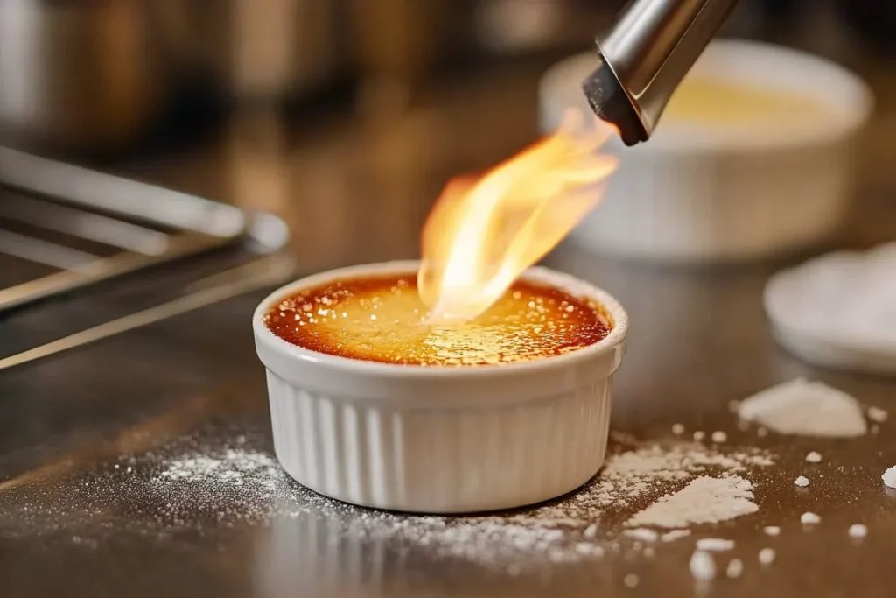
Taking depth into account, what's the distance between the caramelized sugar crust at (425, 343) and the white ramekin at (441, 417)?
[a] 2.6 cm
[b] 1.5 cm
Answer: [a] 2.6 cm
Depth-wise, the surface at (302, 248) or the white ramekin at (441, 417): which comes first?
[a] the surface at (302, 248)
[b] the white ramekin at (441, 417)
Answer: [b] the white ramekin at (441, 417)
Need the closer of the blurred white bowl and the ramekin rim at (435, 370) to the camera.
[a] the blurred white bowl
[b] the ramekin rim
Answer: [b] the ramekin rim
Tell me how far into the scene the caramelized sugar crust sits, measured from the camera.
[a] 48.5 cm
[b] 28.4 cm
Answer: [a] 48.5 cm
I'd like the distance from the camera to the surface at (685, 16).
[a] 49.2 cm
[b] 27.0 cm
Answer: [a] 49.2 cm
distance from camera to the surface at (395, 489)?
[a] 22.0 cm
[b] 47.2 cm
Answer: [b] 47.2 cm
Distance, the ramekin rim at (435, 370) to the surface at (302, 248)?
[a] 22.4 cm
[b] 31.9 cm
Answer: [a] 22.4 cm
